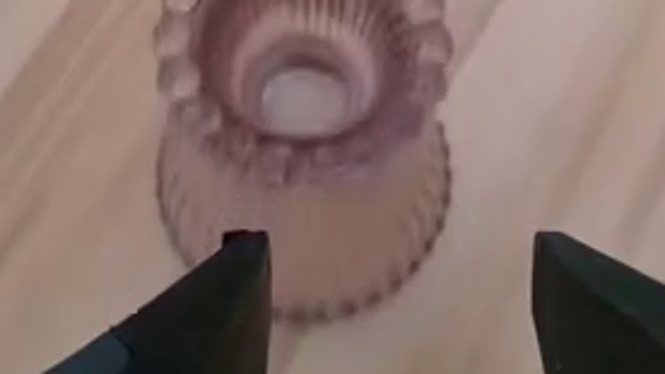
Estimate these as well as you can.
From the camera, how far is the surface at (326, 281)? 17.6 cm
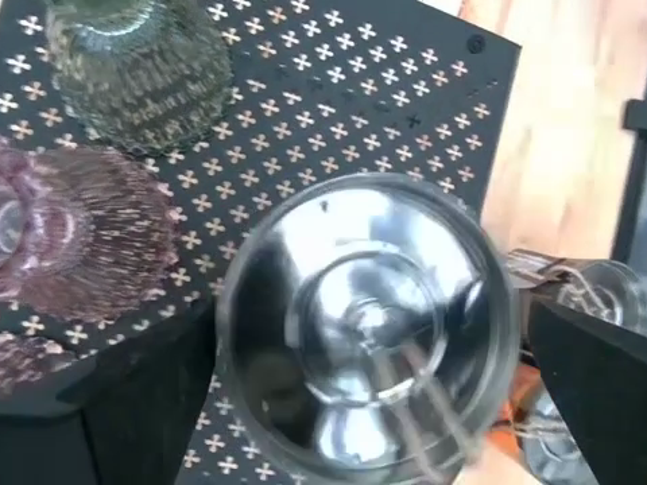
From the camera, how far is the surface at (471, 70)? 20.6 cm
